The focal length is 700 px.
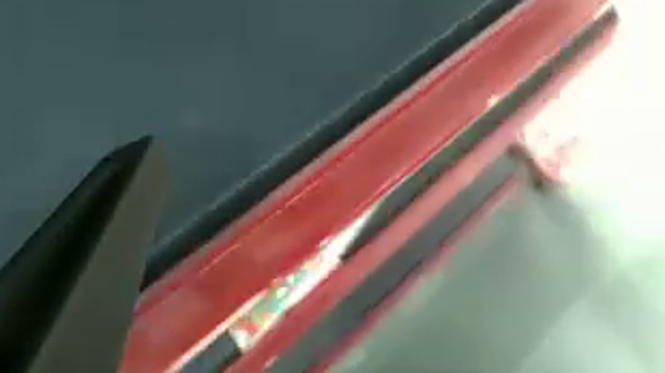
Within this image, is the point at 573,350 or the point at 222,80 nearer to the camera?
the point at 222,80

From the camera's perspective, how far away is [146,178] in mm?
121

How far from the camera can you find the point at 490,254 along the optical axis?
4.305 feet

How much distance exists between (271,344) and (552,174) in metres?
0.905

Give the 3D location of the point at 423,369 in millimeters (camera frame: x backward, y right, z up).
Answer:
(-1215, 164, -323)

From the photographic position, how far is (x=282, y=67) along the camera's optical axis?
27.7 cm

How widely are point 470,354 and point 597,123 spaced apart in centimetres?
57.3

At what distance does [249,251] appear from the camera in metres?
0.254

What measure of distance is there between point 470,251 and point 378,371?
28.7 centimetres

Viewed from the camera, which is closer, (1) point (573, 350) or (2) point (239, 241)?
(2) point (239, 241)

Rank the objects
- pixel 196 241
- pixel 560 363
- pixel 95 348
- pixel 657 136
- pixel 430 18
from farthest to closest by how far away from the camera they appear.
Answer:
1. pixel 657 136
2. pixel 560 363
3. pixel 430 18
4. pixel 196 241
5. pixel 95 348

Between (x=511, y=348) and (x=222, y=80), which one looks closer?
(x=222, y=80)

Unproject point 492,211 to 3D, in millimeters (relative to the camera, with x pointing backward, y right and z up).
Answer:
(-1322, 310, -49)

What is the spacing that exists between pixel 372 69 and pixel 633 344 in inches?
46.83

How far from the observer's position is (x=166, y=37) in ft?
0.902

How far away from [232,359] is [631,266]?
976mm

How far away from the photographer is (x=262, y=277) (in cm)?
26.9

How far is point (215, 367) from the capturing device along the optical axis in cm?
63.4

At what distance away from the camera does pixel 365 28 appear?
0.955ft

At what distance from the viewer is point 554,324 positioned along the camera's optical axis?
1.282 m

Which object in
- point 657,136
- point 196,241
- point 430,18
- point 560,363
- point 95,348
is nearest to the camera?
point 95,348

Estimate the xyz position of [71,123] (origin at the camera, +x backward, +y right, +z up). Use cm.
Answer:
(-25.5, -9.1, 2.2)

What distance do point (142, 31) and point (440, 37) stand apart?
0.395ft
